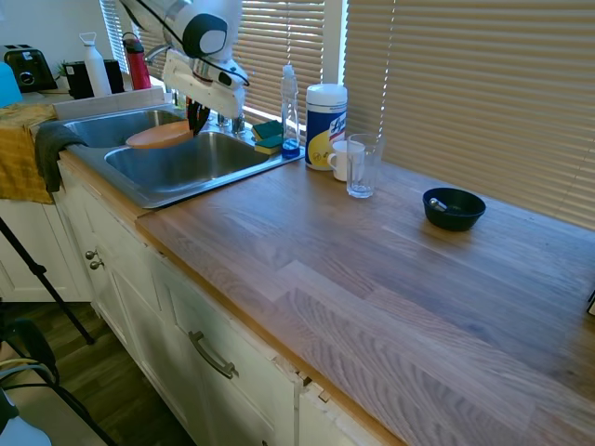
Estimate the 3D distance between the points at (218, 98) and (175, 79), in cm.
11.3
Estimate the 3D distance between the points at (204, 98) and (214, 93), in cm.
2.9
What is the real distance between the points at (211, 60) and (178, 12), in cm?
12.9
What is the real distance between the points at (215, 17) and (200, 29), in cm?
4.4
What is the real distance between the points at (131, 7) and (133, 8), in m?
0.003
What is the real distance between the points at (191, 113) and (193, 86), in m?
0.07
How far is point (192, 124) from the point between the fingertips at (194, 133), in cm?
2.9
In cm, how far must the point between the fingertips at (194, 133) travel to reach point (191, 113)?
5.6
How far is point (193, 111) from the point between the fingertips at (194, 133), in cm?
6.3
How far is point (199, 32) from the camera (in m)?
0.66
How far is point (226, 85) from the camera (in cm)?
79.8
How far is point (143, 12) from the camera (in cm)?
67.2
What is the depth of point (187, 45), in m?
0.67
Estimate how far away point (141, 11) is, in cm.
67.1
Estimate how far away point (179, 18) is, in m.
0.65
